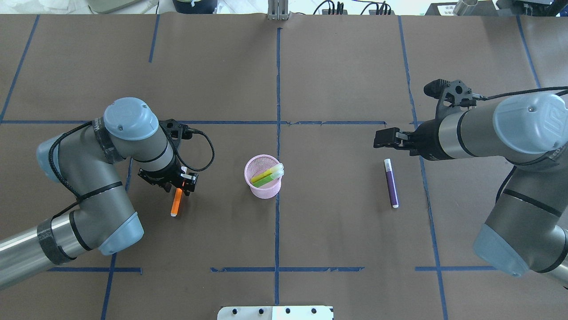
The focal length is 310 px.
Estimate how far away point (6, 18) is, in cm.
101.9
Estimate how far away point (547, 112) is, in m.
0.369
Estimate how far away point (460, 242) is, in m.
0.788
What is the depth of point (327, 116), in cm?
90.4
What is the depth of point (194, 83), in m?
0.939
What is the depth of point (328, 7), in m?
1.137
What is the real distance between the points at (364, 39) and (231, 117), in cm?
50.6
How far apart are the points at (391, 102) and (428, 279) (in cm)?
49.4
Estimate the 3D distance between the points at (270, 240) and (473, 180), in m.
0.571
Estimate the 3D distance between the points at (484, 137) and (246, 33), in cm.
81.2
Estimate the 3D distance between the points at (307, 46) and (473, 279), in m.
0.799
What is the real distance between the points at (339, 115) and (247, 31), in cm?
42.1
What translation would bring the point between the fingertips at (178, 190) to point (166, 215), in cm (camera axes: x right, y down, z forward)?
-2.7, 6.3, -1.2
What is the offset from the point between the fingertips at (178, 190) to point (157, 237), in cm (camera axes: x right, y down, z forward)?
-4.4, 11.5, -2.6
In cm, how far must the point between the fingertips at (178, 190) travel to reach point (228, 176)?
13.3
